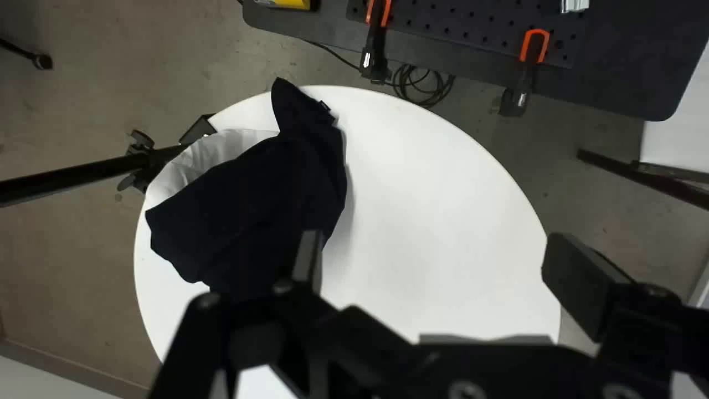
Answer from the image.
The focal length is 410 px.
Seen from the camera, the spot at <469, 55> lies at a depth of 2.1 ft.
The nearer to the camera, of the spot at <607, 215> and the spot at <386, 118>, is the spot at <386, 118>.
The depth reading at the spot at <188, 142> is 2.6 ft.
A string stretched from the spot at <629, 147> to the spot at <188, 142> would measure 4.4 ft.
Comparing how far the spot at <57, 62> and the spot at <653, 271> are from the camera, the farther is the spot at <57, 62>.
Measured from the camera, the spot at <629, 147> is 4.4 ft away.
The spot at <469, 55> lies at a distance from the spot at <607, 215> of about 3.5 ft.
